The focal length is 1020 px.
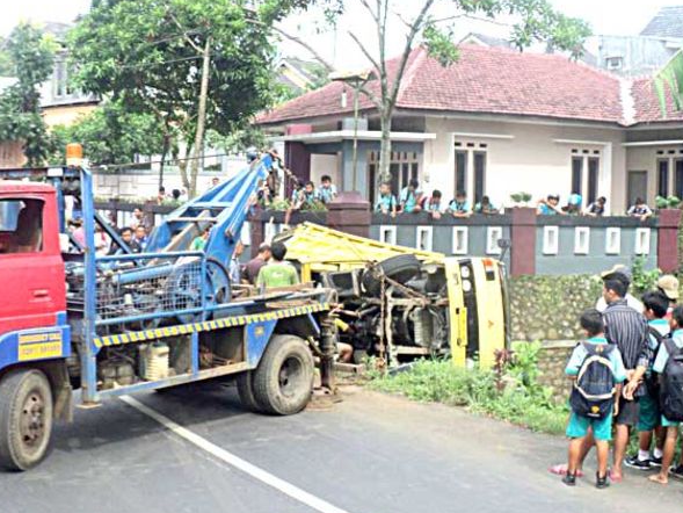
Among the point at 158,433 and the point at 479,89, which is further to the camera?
the point at 479,89

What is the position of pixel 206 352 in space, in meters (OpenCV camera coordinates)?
(-1.44, 1.02, 10.90)

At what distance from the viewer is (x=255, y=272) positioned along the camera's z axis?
13.7 m

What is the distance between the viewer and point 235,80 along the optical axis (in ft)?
81.5

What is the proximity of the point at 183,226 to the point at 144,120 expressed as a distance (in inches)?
841

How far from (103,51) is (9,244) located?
53.4 ft

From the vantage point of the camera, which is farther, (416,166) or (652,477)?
(416,166)

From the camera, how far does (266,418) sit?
11021 mm

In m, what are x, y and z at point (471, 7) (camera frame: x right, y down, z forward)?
(2.48, -4.75, 19.62)

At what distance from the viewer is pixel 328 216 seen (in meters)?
17.7

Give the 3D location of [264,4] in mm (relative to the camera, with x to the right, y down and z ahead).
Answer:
(-1524, -5021, 20309)

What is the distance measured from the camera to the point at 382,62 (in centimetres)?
2180

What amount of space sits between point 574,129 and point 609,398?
2151cm

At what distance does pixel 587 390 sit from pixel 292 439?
3.07 m

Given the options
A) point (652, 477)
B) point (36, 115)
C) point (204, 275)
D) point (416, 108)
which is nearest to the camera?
point (652, 477)

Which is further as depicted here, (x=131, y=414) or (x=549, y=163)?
(x=549, y=163)

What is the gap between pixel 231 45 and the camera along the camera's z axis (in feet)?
76.0

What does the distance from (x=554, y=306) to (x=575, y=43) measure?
5.10 m

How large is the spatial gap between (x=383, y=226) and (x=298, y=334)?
6916mm

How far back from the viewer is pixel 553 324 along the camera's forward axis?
19.7 metres

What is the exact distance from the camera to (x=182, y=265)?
402 inches

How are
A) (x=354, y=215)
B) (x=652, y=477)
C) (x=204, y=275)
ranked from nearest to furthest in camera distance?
1. (x=652, y=477)
2. (x=204, y=275)
3. (x=354, y=215)

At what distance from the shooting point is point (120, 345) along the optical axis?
948cm
